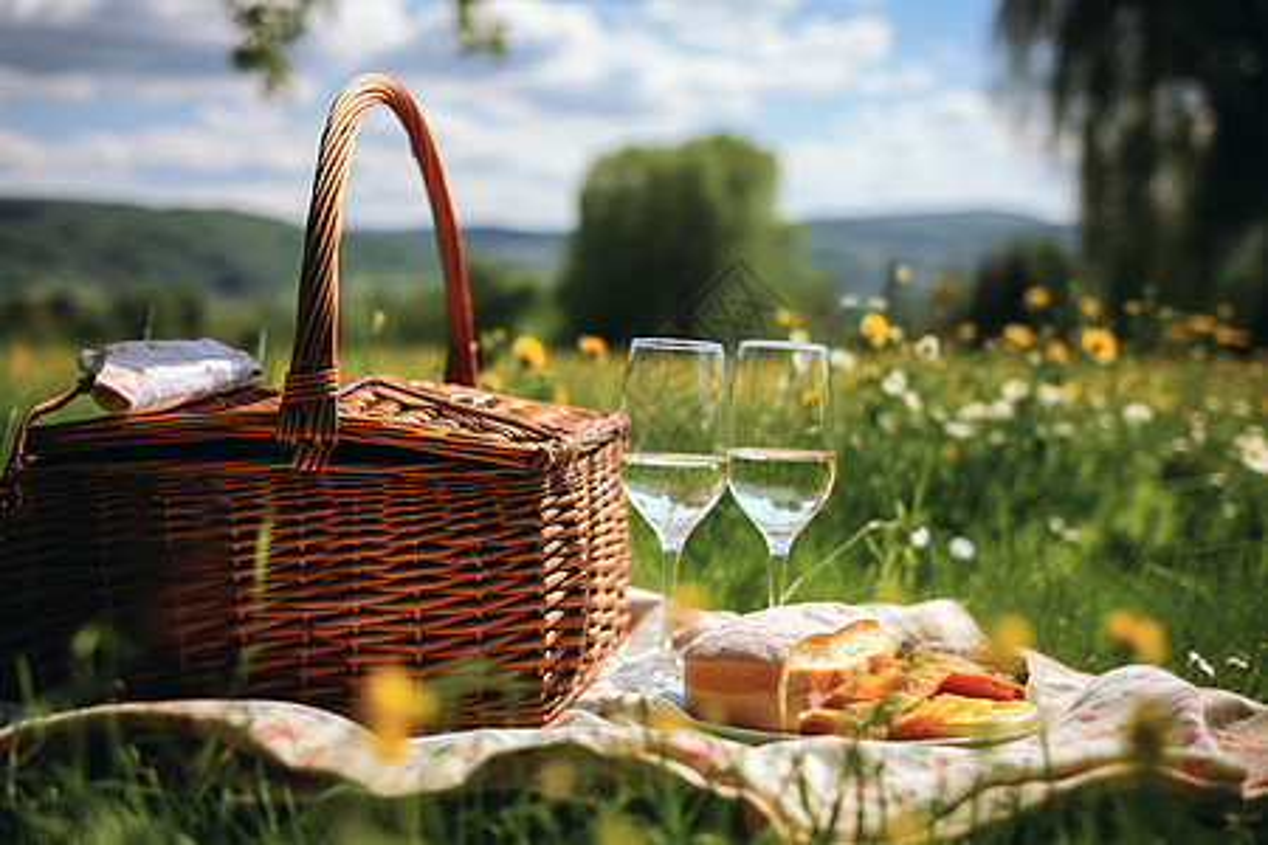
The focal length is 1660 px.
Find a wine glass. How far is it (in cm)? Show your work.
Pixel: (674, 454)
Opposite edges: (666, 685), (674, 339)
Size in the image = √((674 − 666)² + (685 − 339)²) = 346 px
Actual size ≈ 22.0 cm
Distance from the camera = focal length × actual size / size in the image = 1660 × 22.0 / 346 = 105.5 cm
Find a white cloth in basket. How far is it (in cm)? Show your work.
Pixel: (164, 373)
Opposite edges: (83, 370), (263, 370)
Size in the image = 263 − 83 = 180 px
Actual size ≈ 11.3 cm
Distance from the camera = focal length × actual size / size in the image = 1660 × 11.3 / 180 = 104.2 cm
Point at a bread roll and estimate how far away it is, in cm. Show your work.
Pixel: (779, 663)
Opposite edges: (686, 691), (891, 635)
Size in the image = √((891 − 686)² + (691 − 635)²) = 213 px
Actual size ≈ 12.8 cm
Distance from the camera = focal length × actual size / size in the image = 1660 × 12.8 / 213 = 99.8 cm
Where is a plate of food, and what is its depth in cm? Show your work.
Pixel: (841, 683)
Opposite edges: (683, 666), (1038, 711)
Size in the image = √((1038 − 683)² + (711 − 666)²) = 358 px
Actual size ≈ 21.6 cm
Distance from the camera = focal length × actual size / size in the image = 1660 × 21.6 / 358 = 100.2 cm
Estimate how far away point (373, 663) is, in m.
1.02
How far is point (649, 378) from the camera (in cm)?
107.7
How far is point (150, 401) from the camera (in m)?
1.01
